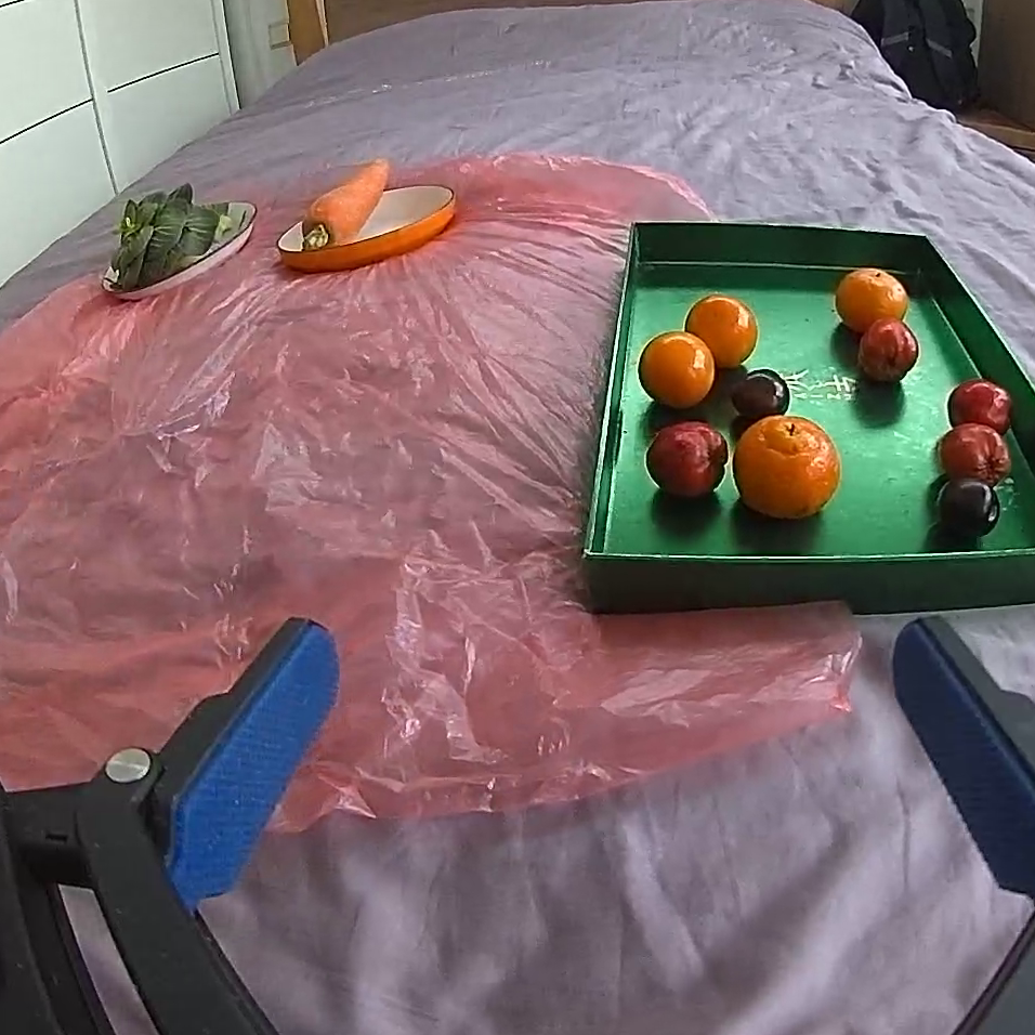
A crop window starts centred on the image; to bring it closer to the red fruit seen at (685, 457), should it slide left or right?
right
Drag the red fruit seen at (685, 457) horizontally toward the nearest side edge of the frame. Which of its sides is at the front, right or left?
right
